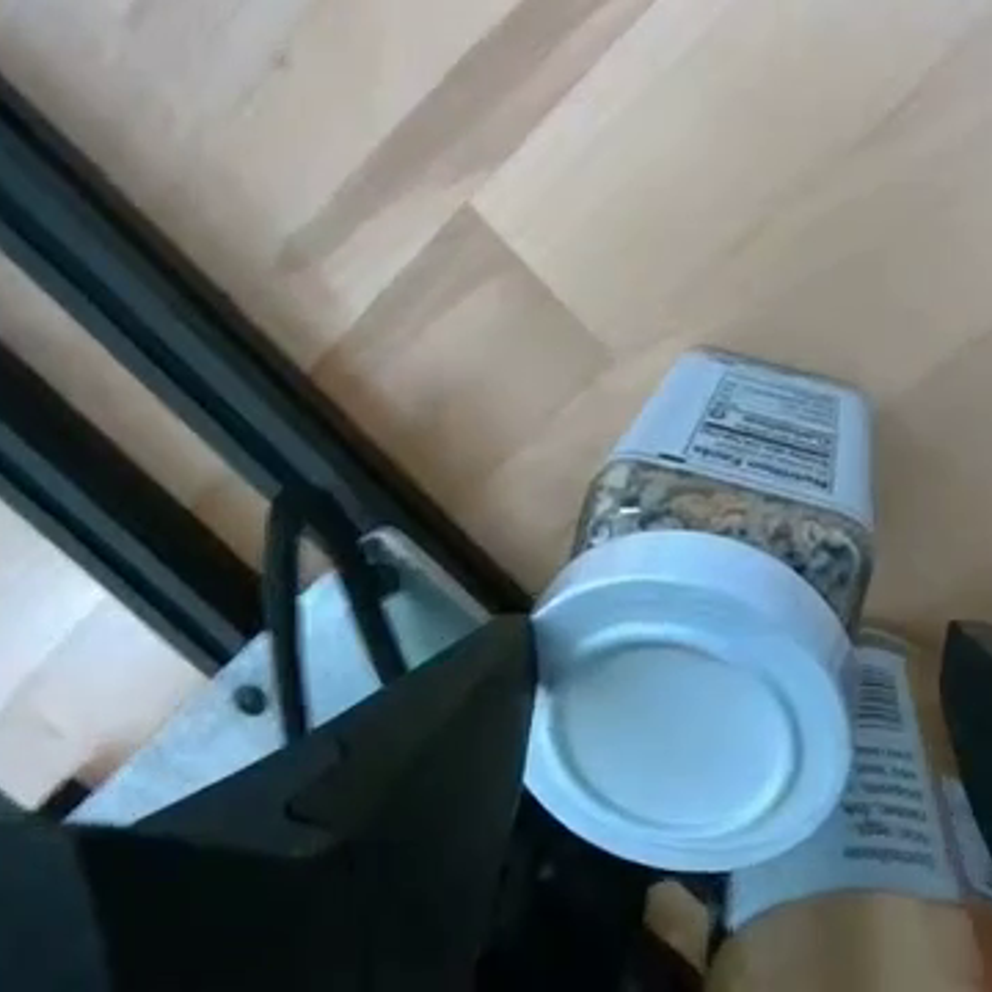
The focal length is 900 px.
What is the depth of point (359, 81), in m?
0.186
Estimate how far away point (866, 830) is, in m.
0.153
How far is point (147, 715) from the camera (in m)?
0.267
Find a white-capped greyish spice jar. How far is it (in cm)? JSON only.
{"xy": [704, 648], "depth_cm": 10.3}
